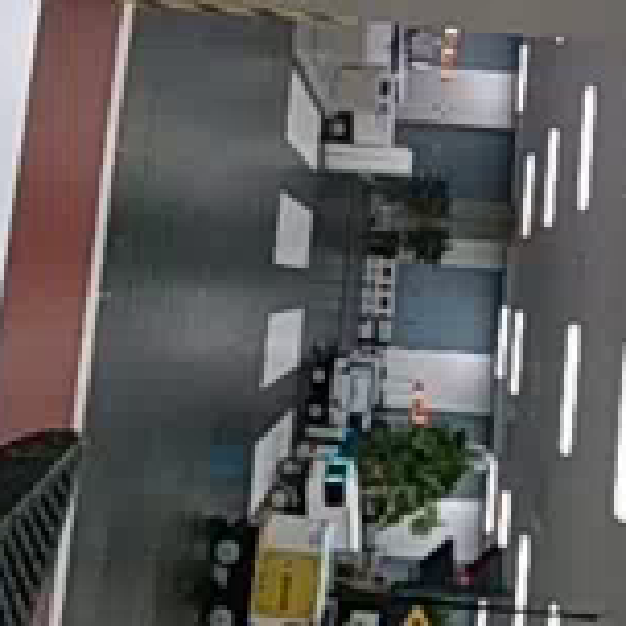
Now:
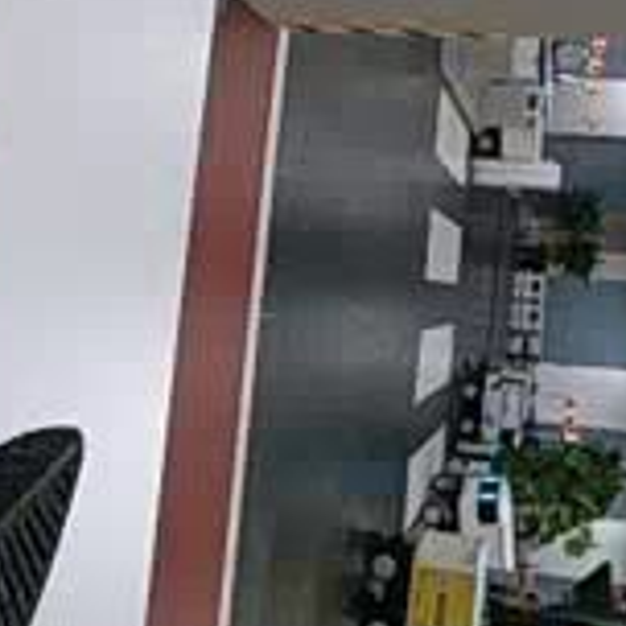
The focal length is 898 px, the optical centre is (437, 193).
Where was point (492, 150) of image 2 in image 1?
[344, 135]
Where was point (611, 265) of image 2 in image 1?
[461, 251]
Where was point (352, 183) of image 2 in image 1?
[198, 164]
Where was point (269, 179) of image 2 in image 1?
[109, 159]
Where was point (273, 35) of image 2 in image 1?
[116, 8]
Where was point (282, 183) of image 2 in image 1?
[123, 164]
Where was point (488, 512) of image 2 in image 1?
[334, 495]
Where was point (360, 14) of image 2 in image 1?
out of view
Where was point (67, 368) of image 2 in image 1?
out of view
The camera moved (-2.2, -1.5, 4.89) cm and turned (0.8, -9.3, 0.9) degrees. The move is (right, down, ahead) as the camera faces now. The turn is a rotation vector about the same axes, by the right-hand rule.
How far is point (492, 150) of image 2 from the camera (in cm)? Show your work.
In image 1: (344, 135)
Lens distortion: small
Corrected for the turn = (344, 135) rotated by (-0.8, 9.3, -0.9) degrees = (489, 148)
Disparity in x = 489 - 492 = -3 px, too small to triangulate
Depth by eye ~ 962.7 cm
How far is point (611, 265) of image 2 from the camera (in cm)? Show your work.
In image 1: (461, 251)
Lens distortion: small
Corrected for the turn = (461, 251) rotated by (-0.8, 9.3, -0.9) degrees = (610, 263)
Disparity in y = 263 - 265 = -2 px, too small to triangulate
Depth by eye ~ 1328.7 cm
